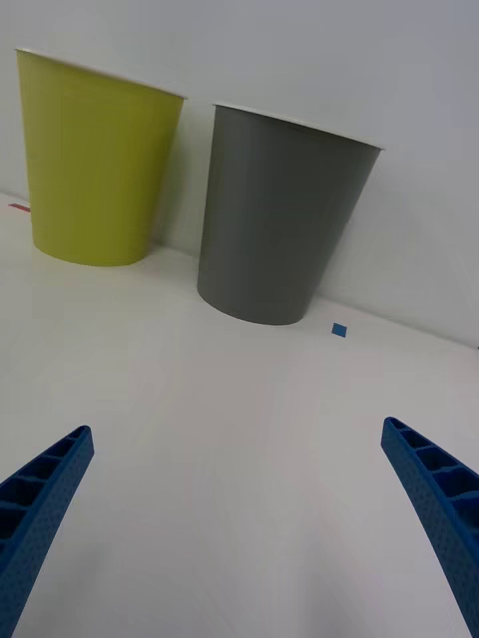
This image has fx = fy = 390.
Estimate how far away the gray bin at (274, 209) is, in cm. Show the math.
Actual size ≈ 22.8 cm
Edge pixels: (248, 320), (299, 124)
Size in the image = √((299 - 248)² + (320 - 124)²) = 203 px
Distance = focal length · actual size / size in the image = 390 · 22.8 / 203 = 43.8 cm
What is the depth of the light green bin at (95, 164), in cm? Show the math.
Actual size ≈ 23.1 cm
Edge pixels: (56, 257), (100, 73)
Size in the image = √((100 - 56)² + (257 - 73)²) = 189 px
Distance = focal length · actual size / size in the image = 390 · 23.1 / 189 = 47.7 cm
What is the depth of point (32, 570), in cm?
9.9
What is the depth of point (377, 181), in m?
0.55
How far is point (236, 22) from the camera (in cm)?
51.0
